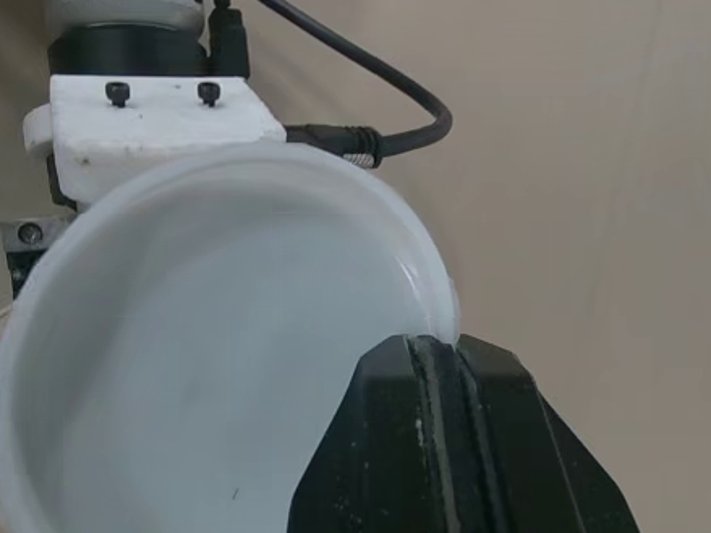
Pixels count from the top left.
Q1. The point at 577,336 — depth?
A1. around 31.8 centimeters

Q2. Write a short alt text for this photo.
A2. Gripper at the rim of a round dish

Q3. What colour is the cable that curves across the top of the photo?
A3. The cable is black.

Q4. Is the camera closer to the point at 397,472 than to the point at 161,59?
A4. yep

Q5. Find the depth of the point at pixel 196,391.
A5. around 10.2 centimeters

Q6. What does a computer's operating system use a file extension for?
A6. It uses the extension to help work out what type of file it is and which program should open it.

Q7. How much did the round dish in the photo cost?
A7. I can't tell what it cost from a photo.

